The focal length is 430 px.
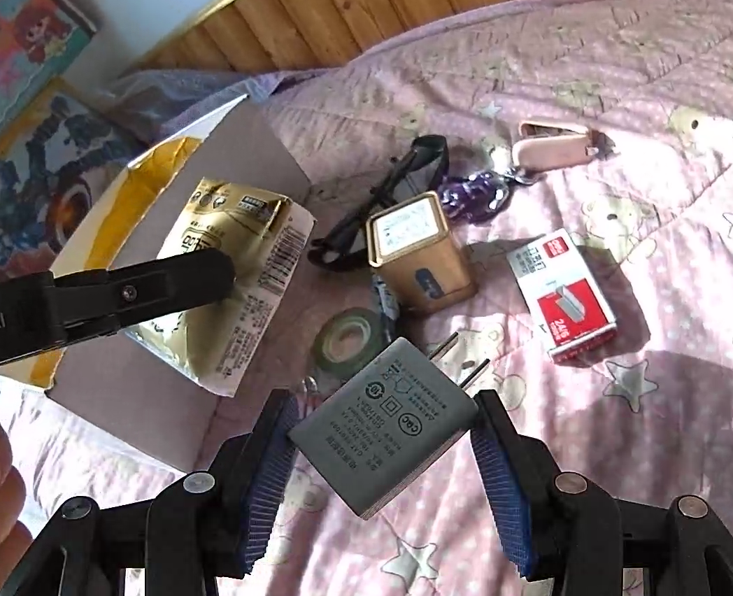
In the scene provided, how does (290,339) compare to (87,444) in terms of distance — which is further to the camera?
(87,444)

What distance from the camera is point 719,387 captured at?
0.135 meters

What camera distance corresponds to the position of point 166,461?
25.1 cm

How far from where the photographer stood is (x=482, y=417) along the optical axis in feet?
0.340

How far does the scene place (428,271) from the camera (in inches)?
8.60

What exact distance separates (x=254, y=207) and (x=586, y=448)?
0.564 feet

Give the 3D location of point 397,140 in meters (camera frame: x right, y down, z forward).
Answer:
(0.030, -0.153, 0.401)

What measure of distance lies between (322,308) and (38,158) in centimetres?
81.1

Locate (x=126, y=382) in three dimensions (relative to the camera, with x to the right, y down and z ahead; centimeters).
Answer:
(-14.8, 5.3, 23.4)

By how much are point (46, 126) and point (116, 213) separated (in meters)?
0.544

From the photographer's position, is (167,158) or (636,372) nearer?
(636,372)

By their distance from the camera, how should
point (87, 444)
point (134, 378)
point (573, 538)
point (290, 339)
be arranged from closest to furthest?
point (573, 538)
point (134, 378)
point (290, 339)
point (87, 444)

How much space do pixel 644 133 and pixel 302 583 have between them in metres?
0.347

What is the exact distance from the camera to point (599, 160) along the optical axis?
0.815ft

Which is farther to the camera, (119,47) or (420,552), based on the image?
(119,47)

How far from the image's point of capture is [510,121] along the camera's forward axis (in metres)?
0.325

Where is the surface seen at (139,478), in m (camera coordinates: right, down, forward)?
(-0.181, 0.144, 0.289)

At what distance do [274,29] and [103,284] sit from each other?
27.27 inches

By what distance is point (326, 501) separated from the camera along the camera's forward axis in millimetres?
204

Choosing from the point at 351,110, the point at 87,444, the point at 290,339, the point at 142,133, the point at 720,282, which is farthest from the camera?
the point at 142,133

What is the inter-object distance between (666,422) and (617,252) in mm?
99

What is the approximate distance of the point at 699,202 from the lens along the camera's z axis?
189 mm

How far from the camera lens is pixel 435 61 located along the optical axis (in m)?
0.492
